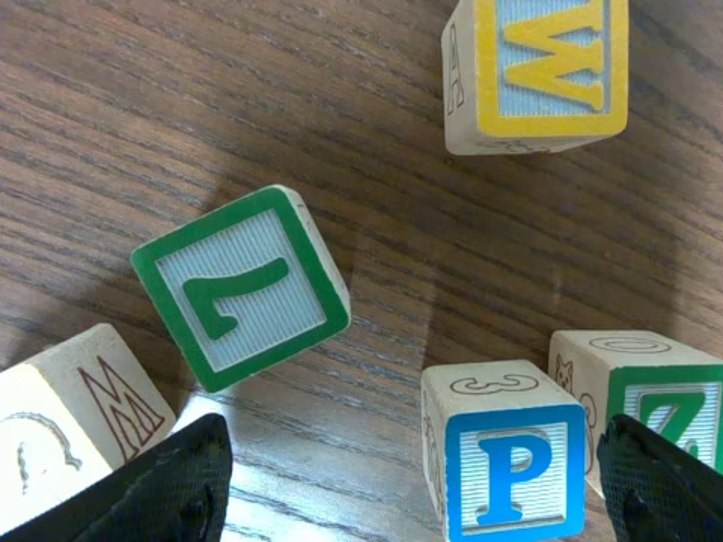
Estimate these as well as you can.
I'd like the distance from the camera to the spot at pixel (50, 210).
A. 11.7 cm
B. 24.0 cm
A
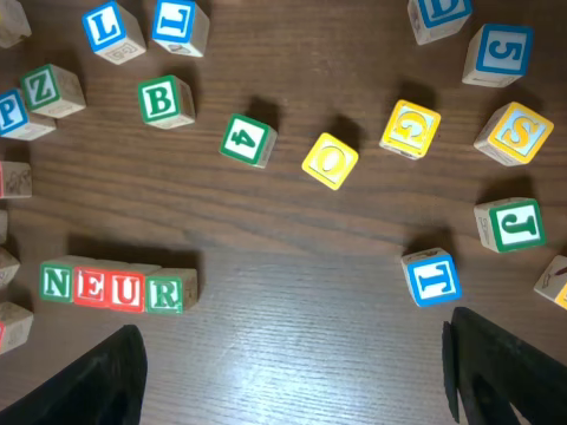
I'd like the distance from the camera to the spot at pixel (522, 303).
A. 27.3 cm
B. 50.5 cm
A
